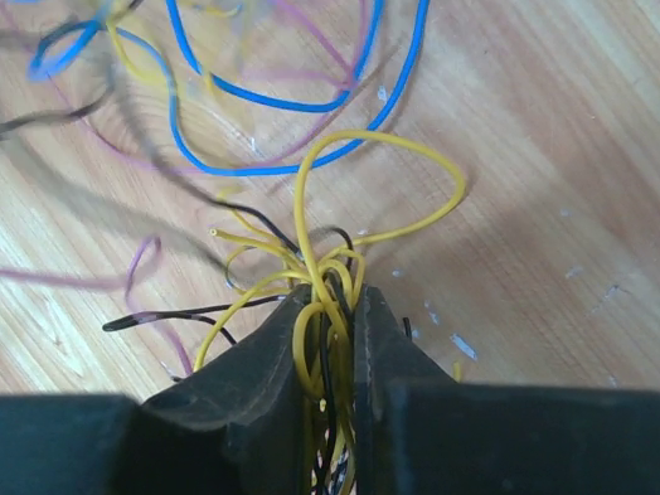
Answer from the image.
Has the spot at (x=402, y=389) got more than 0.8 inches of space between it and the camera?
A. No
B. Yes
B.
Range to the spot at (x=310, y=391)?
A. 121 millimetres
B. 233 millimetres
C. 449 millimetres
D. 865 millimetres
A.
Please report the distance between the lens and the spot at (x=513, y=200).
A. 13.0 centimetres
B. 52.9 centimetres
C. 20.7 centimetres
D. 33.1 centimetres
A.
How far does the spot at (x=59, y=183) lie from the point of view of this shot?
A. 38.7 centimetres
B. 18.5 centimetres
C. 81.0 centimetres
B.
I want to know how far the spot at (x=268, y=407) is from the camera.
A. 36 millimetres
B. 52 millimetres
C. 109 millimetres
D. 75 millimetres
D.
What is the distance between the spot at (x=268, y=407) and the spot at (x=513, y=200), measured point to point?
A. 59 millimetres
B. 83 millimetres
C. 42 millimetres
B.
